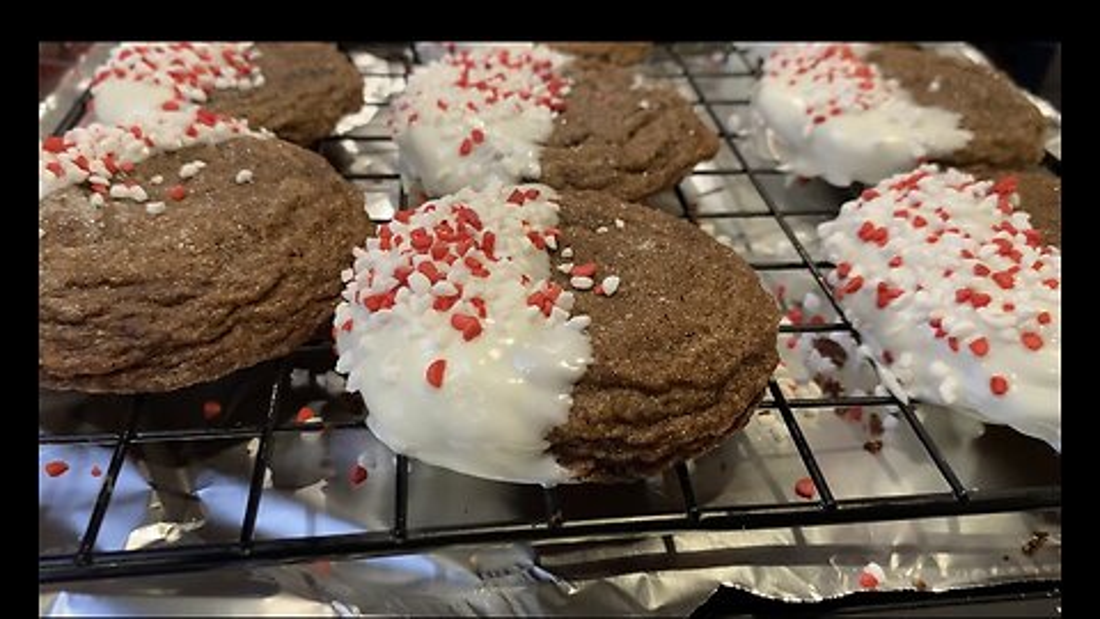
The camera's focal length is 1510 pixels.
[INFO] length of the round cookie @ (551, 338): 0.071 m
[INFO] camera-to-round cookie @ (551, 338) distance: 0.239 m
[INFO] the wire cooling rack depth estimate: 0.264 m
